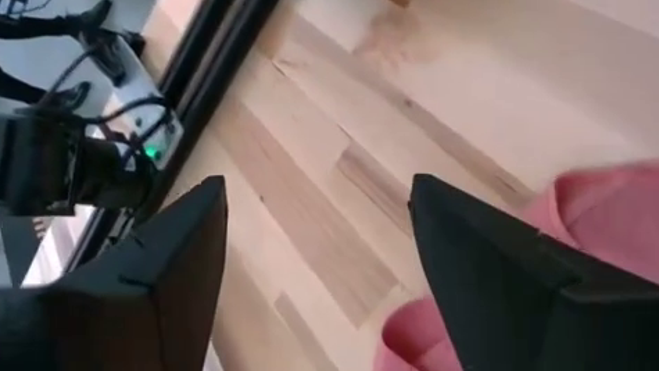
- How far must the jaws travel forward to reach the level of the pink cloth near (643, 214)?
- About 64 millimeters.
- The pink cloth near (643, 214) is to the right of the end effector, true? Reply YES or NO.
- YES.
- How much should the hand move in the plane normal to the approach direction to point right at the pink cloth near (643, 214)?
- Right by 136 millimeters, down by 44 millimeters.
